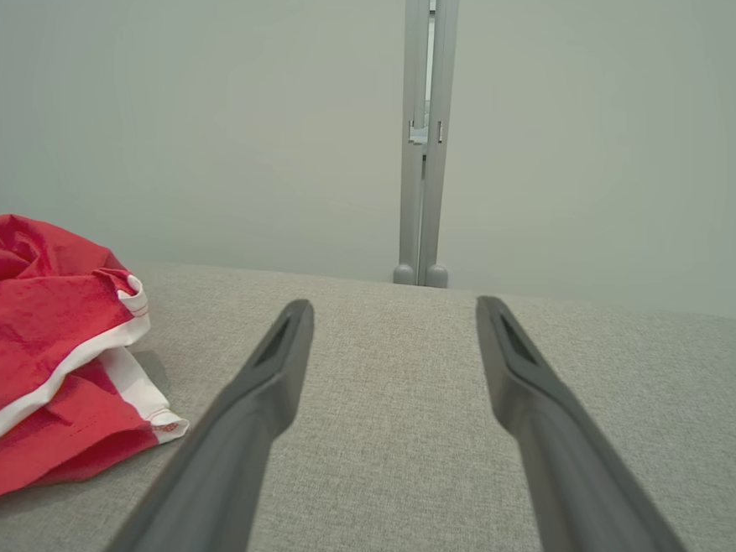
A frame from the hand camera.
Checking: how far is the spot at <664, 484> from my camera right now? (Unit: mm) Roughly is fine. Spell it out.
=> two hundred twenty-two millimetres
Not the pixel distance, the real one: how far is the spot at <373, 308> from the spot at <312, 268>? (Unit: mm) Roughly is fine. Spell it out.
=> three hundred ninety-three millimetres
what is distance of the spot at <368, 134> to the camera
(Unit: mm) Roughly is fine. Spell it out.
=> six hundred fifty-seven millimetres
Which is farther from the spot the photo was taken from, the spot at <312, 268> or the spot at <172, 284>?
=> the spot at <312, 268>
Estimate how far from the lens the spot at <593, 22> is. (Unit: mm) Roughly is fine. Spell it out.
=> five hundred fifty-four millimetres
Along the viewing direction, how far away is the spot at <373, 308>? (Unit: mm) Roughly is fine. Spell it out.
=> three hundred eighty-seven millimetres
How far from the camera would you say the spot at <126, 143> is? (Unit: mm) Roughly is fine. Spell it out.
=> seven hundred twenty millimetres
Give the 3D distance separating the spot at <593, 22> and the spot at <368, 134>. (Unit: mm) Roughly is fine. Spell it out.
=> three hundred fifty-one millimetres
